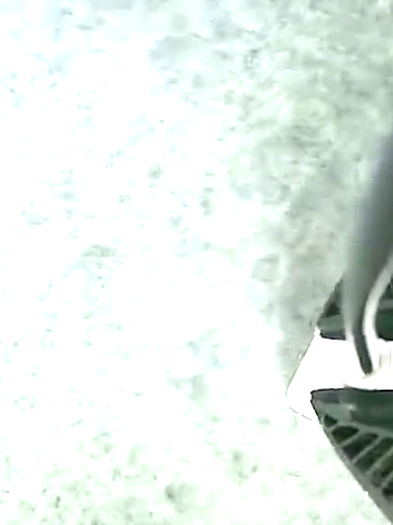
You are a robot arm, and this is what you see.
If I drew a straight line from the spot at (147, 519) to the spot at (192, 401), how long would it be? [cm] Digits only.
3.7
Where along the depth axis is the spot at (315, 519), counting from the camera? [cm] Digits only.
16.6
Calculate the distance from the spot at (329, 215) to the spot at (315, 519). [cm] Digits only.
8.3
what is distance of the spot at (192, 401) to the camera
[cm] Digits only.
17.5
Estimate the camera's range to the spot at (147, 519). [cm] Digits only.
17.5
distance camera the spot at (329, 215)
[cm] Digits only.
17.1
